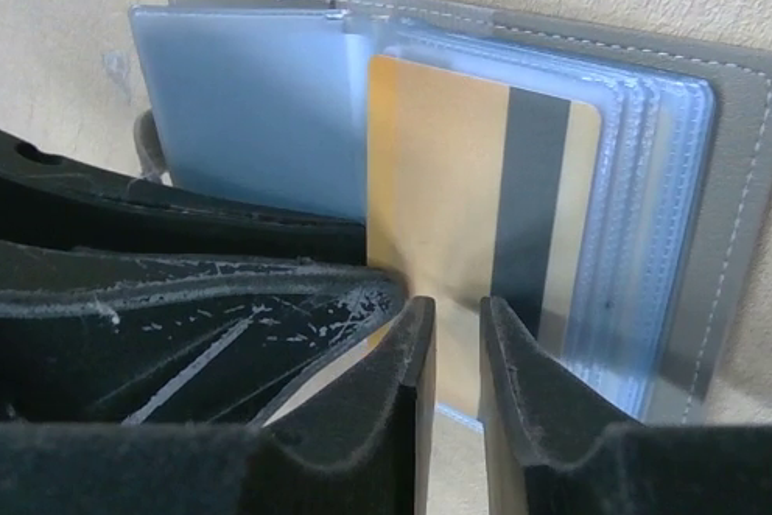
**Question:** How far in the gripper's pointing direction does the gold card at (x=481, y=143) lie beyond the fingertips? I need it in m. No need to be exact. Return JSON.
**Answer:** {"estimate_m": 0.02}

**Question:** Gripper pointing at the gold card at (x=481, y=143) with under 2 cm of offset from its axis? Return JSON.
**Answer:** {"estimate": false}

